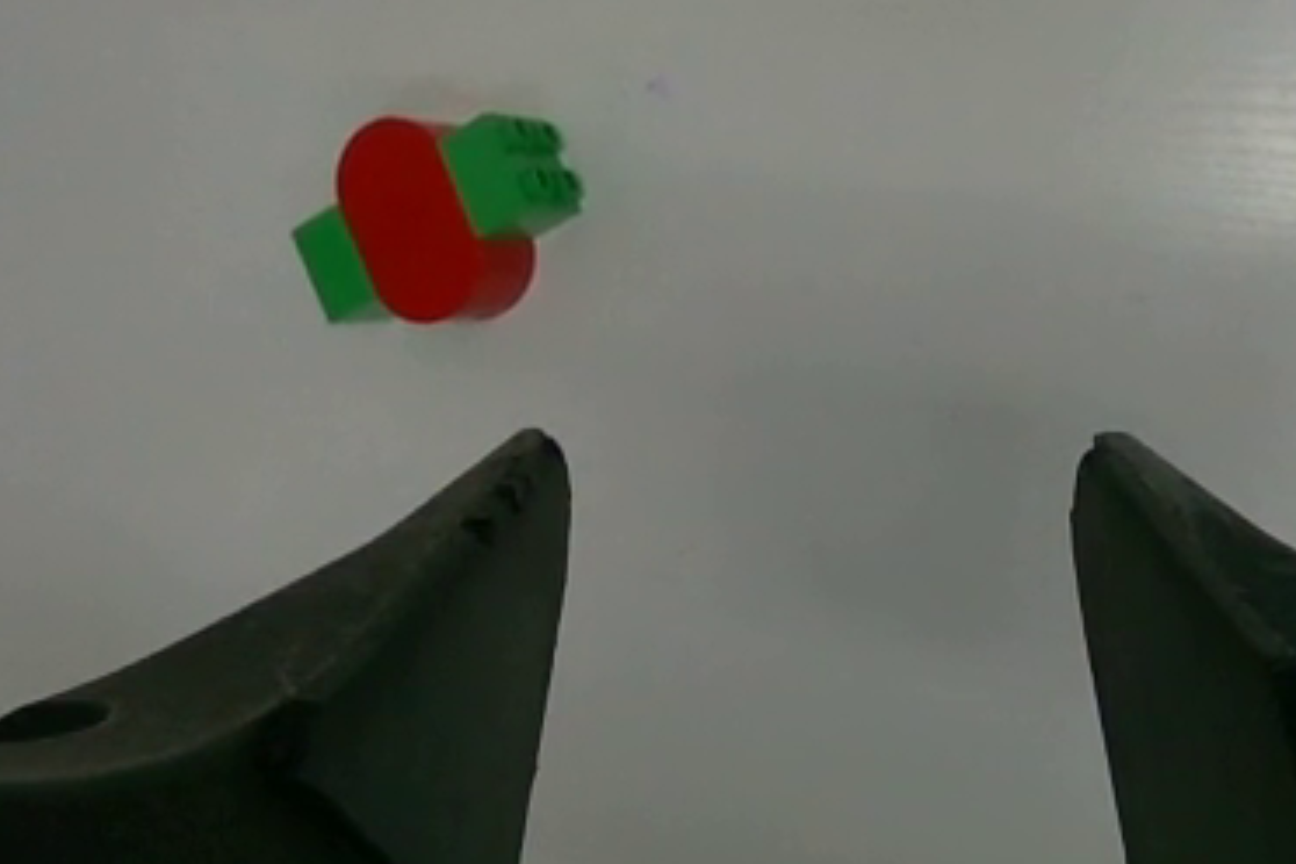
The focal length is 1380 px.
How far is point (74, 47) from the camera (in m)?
0.47
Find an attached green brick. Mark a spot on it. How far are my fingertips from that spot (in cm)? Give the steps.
Where the fingertips would meet: pixel (817, 465), depth ≈ 14.9 cm
Attached green brick: pixel (325, 242), depth ≈ 40.6 cm
Ahead = object depth − fingertip depth = 40.6 − 14.9 = 25.7 cm
Right of the fingertips ≈ -15.0 cm
Down from the fingertips ≈ -2.6 cm
Total distance = √(ahead² + right² + down²) = √(25.7² + (-15.0)² + (-2.6)²) = 29.9 cm
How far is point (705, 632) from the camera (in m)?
0.40
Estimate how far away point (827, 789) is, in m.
0.39
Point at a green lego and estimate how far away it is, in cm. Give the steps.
Position in the image: (520, 189)
Edges: (462, 195), (558, 155)
Size in the image = √((558 − 462)² + (195 − 155)²) = 104 px
True size ≈ 3.1 cm
Depth = focal length × true size / size in the image = 1380 × 3.1 / 104 = 41.1 cm
